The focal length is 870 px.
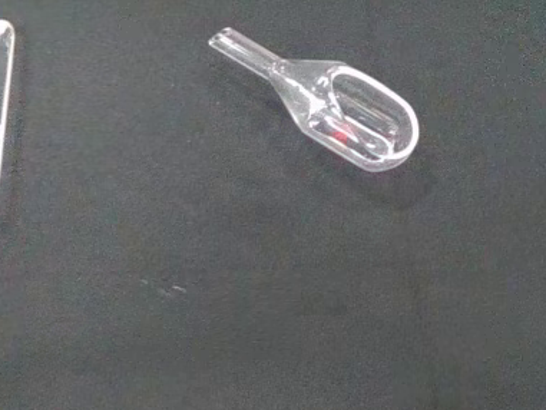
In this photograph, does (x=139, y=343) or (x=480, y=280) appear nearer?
(x=139, y=343)

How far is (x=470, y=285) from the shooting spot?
365mm

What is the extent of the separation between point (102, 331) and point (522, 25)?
0.261 meters

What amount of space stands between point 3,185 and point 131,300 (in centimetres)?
7.5

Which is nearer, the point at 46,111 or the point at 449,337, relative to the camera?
the point at 449,337

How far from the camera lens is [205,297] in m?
0.351

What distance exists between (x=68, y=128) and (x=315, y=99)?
0.362ft

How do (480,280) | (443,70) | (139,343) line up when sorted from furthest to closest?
1. (443,70)
2. (480,280)
3. (139,343)

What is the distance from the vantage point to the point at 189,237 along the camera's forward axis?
365mm

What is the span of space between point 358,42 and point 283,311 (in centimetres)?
15.1

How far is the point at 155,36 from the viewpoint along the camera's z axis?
0.420 m

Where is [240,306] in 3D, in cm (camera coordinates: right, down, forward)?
(-1.3, 4.1, 35.0)

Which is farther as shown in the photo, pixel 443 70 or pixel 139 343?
pixel 443 70

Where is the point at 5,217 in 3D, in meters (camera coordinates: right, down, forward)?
(-0.109, 0.005, 0.361)

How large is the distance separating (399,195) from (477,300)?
5.8cm

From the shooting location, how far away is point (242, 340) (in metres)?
0.342

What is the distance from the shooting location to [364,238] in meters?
0.372

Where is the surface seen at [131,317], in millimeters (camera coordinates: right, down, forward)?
(-55, 44, 343)

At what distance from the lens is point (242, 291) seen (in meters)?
0.354

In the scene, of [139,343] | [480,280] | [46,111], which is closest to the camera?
[139,343]

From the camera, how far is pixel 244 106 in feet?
1.322

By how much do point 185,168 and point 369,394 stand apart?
12.6 cm

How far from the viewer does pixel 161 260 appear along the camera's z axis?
1.173 feet
